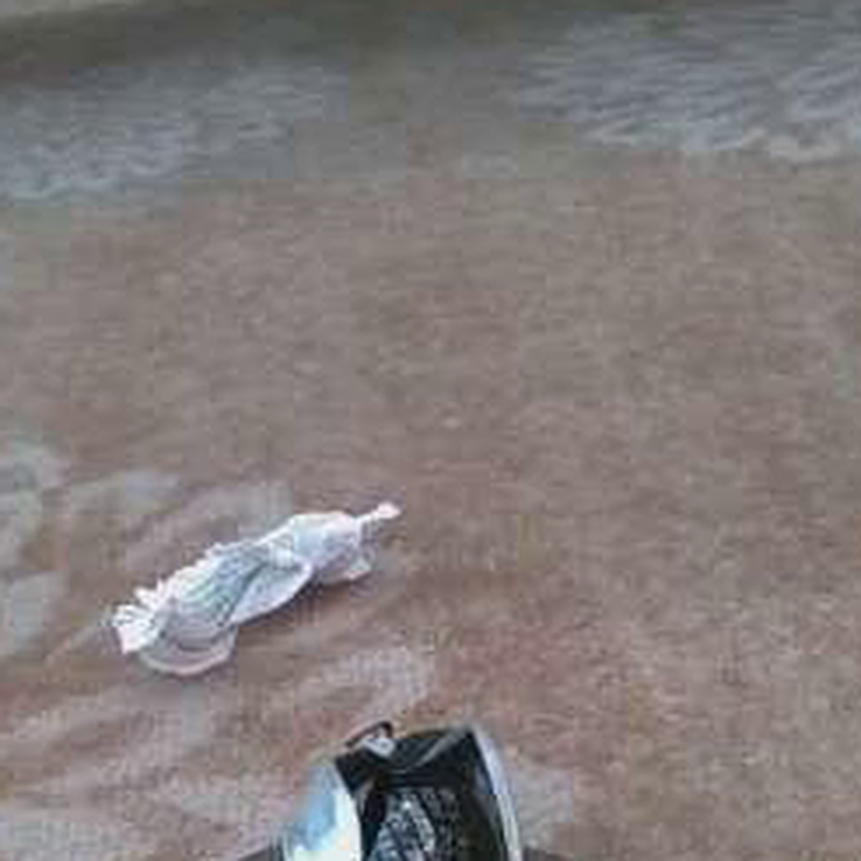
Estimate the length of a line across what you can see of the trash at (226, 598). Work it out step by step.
Actual size ≈ 7.3 cm
Opposite edges: (137, 652), (383, 505)
Apparent size = √((383 - 137)² + (652 - 505)²) = 287 px
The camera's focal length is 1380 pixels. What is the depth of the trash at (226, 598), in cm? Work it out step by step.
Depth = focal length · actual size / apparent size = 1380 · 7.3 / 287 = 35.1 cm
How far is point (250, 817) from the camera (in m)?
0.29
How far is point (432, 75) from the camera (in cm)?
83.2
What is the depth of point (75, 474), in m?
0.43
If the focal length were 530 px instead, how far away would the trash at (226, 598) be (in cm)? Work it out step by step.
Depth = focal length · actual size / apparent size = 530 · 7.3 / 287 = 13.5 cm
